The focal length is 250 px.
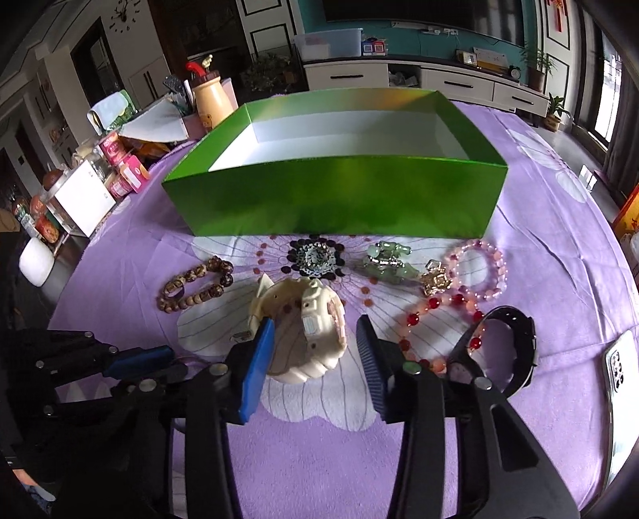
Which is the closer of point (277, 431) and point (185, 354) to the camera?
point (277, 431)

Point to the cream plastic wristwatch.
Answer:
(307,331)

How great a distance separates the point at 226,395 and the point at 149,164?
0.575 metres

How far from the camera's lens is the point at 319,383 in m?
0.135

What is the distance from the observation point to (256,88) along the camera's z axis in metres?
1.615

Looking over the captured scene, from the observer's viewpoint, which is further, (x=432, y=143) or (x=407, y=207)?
(x=432, y=143)

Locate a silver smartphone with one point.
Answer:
(618,383)

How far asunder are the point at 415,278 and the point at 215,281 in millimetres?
159

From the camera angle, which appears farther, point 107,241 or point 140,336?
point 107,241

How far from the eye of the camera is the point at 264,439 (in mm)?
115

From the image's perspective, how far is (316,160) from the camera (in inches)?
5.79

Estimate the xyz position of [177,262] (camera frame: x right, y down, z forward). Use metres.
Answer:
(-0.137, 0.003, 0.217)

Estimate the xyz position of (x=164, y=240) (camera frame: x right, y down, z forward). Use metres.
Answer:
(-0.173, -0.023, 0.244)

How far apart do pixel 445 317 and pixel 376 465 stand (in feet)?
0.339

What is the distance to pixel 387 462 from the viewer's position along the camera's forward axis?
0.097 metres

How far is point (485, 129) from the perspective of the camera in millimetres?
309

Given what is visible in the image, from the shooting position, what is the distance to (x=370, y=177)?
15.1cm

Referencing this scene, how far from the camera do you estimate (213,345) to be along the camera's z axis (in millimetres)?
160

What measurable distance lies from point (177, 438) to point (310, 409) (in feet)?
0.325
